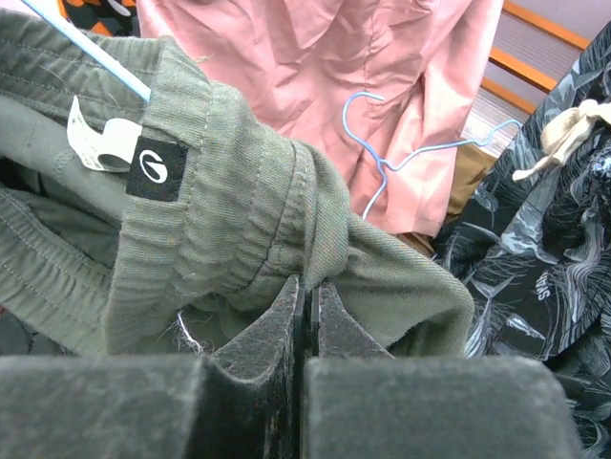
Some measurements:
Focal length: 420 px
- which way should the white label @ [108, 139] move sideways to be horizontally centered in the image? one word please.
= right
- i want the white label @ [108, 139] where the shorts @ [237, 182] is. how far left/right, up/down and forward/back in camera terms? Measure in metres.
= right 0.056, down 0.020 and back 0.025
